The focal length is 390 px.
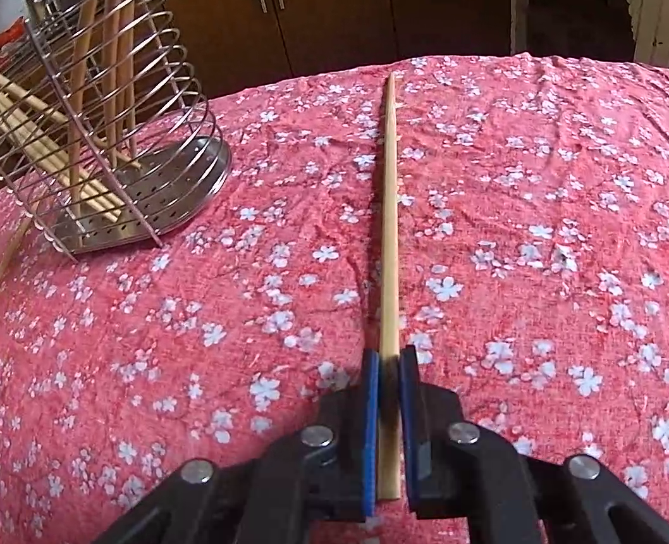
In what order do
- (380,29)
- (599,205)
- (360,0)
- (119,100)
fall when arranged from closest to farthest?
(599,205) < (119,100) < (360,0) < (380,29)

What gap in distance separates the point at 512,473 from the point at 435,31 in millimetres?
1370

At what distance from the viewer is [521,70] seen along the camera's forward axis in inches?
9.44

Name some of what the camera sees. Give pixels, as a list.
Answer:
- wire holder (100, 131)

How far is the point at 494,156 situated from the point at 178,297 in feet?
0.565

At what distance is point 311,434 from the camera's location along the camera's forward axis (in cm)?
7.9

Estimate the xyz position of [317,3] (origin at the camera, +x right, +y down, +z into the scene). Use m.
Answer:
(-0.086, -0.853, 1.031)

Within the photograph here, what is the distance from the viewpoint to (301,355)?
14.0cm

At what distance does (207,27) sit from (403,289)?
1332mm

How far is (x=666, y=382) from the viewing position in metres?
0.097

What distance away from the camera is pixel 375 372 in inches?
4.14

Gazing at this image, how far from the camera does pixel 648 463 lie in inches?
3.28

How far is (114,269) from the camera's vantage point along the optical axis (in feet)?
0.642

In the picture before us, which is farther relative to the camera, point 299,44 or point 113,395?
point 299,44

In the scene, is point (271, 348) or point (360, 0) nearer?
point (271, 348)

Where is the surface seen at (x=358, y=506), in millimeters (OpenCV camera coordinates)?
(3, 44, 63)

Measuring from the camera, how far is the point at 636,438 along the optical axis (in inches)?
3.55

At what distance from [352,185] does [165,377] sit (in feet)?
0.411
